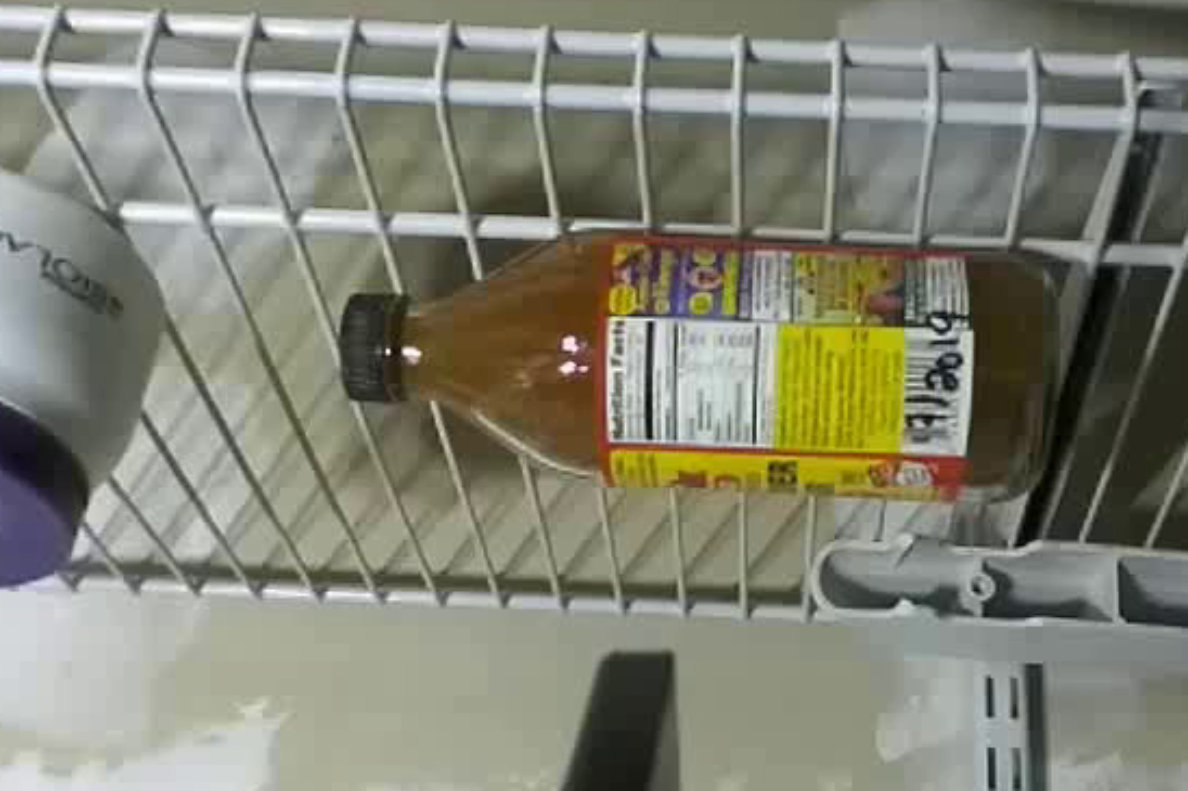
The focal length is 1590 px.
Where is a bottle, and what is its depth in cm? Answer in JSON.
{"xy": [670, 360], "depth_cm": 41.0}
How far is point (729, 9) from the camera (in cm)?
84.0
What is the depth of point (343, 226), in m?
0.451
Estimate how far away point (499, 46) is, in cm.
41.7
